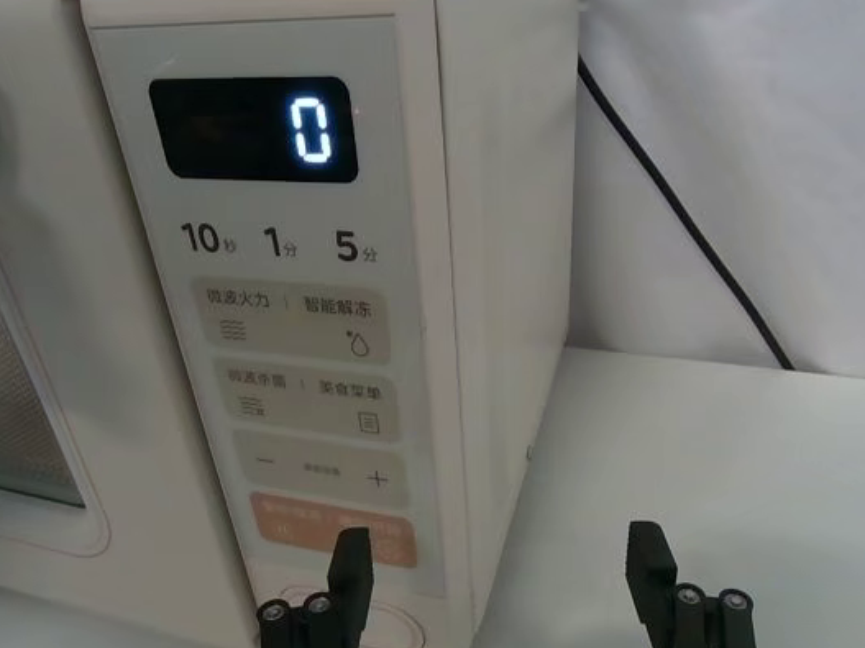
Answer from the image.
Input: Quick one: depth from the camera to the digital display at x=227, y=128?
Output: 15.6 centimetres
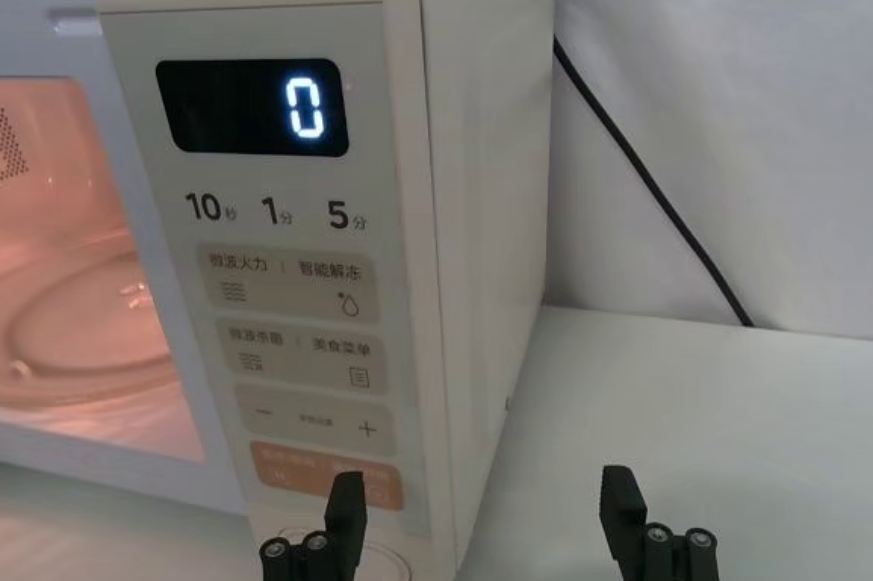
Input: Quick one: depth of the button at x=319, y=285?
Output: 17.6 centimetres
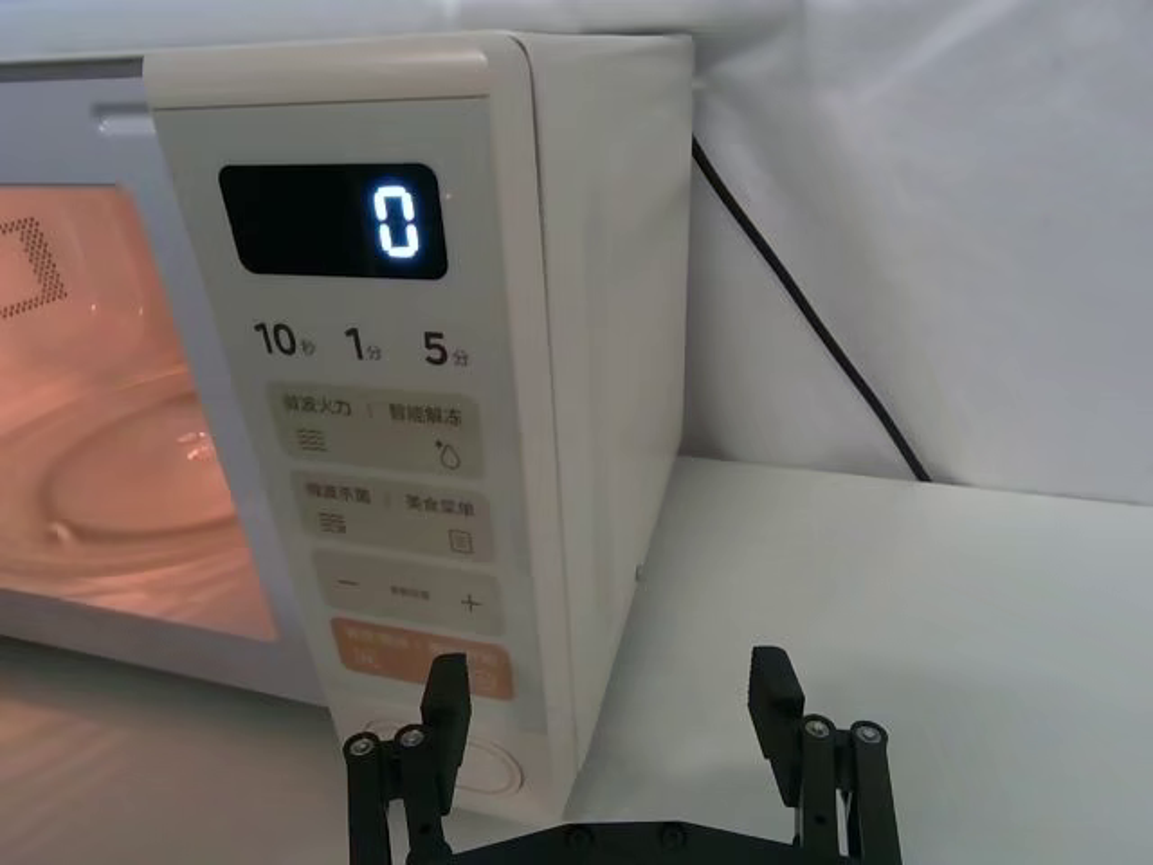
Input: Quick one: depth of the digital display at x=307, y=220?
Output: 15.6 centimetres
